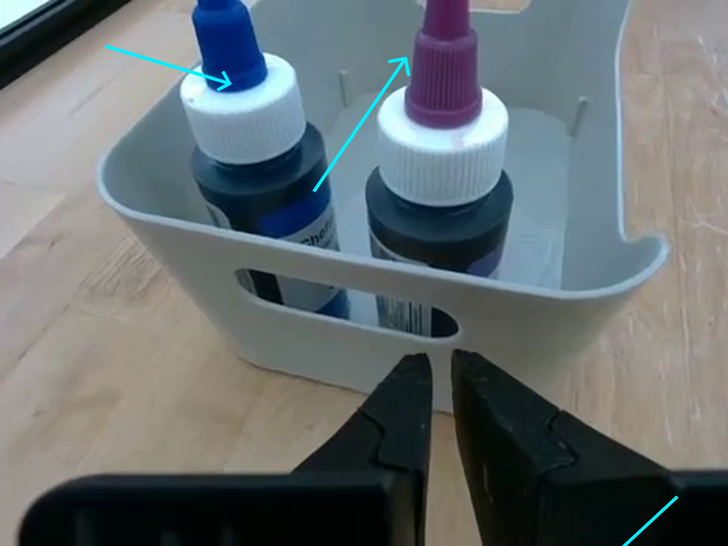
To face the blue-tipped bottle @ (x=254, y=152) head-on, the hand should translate 4.2 cm left and 4.4 cm up.
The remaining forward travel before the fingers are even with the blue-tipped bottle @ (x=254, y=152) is 2.0 cm.
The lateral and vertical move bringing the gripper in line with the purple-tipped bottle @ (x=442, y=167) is 0.0 cm right and 4.2 cm up.
